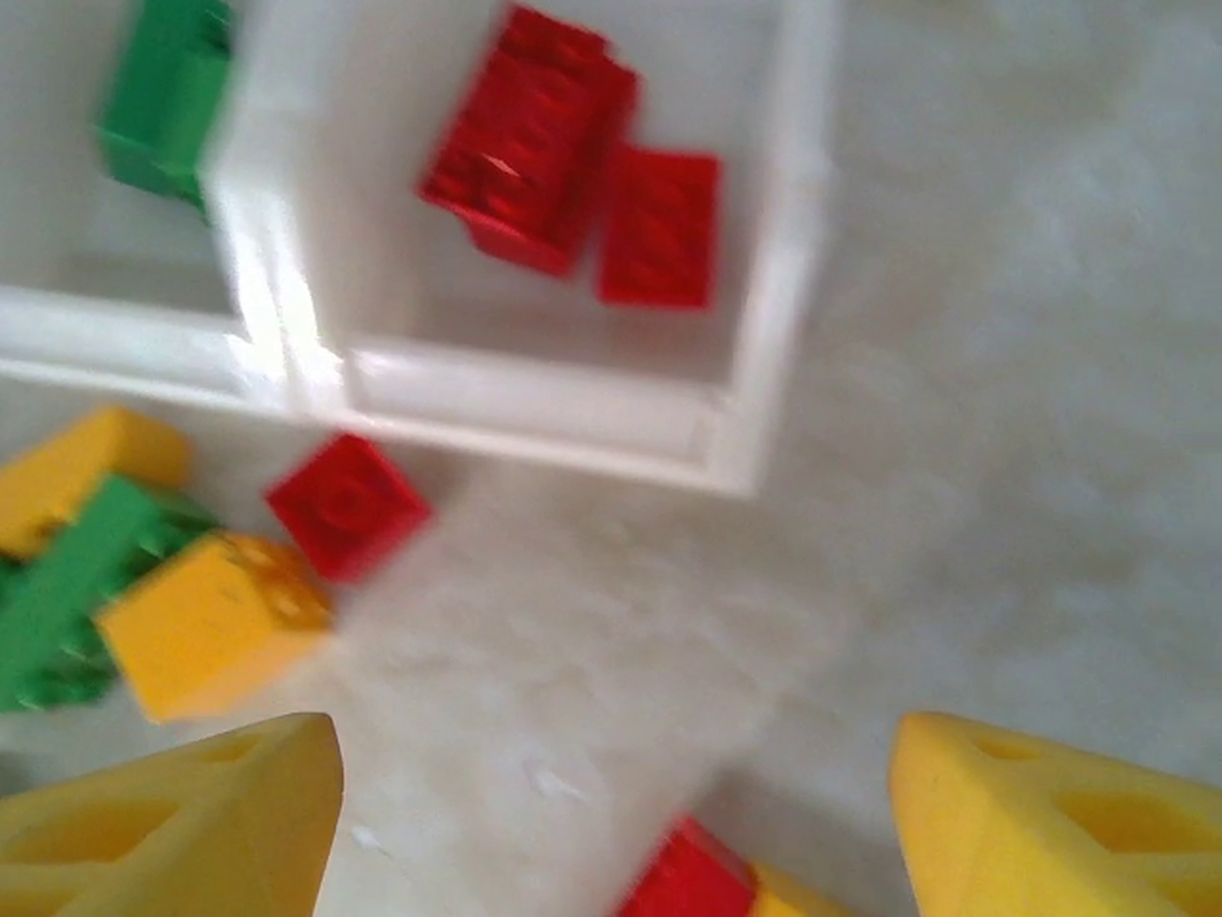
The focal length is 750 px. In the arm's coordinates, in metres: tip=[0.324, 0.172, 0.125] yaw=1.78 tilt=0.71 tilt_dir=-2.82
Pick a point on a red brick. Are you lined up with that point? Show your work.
Red brick: pixel (688, 885)
Where the gripper would land if lowered straight down: (654, 704)
Error right in the image ≈ 0.008 m
Error up in the image ≈ -0.038 m
Image right, in the arm's axes = (cos(yaw), sin(yaw)) = (cos(1.78), sin(1.78)) = (-0.208, 0.978)
Image up, in the arm's axes = (-sin(yaw), cos(yaw)) = (-0.978, -0.208)
Move = error right × image right + error up × image up = 0.008 × (-0.208, 0.978) + (-0.038) × (-0.978, -0.208) = (0.035, 0.016) m
Goal = tip + move = (0.324, 0.172) + (0.035, 0.016) = (0.359, 0.188) m
Length of the move = √(0.035² + 0.016²) = 0.038 m
Lined up (within 0.02 m)? 0.038 ≥ 0.02, so no
